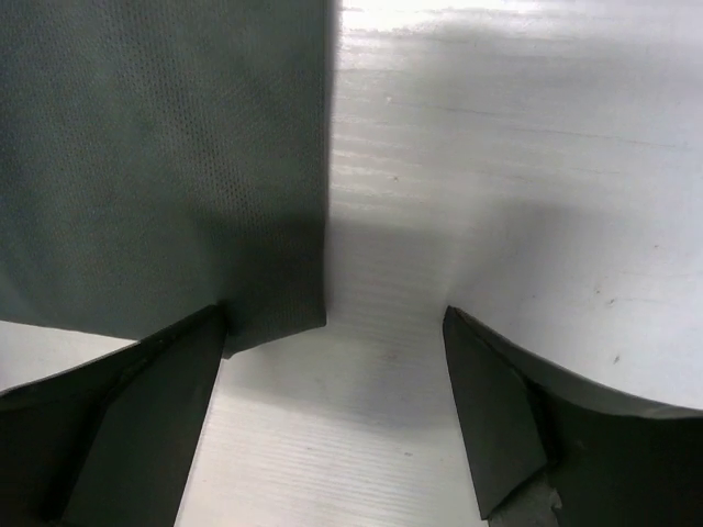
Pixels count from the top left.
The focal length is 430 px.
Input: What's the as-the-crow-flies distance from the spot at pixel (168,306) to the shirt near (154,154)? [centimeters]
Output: roughly 6.0 centimeters
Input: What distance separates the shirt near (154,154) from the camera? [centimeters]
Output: Depth: 14.0 centimeters.
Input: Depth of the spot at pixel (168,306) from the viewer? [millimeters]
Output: That's 168 millimeters.
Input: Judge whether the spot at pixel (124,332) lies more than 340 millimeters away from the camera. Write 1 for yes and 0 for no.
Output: 0
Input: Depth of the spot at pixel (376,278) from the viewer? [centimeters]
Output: 14.6 centimeters or so.
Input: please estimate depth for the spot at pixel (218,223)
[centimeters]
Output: Its depth is about 14.6 centimeters.
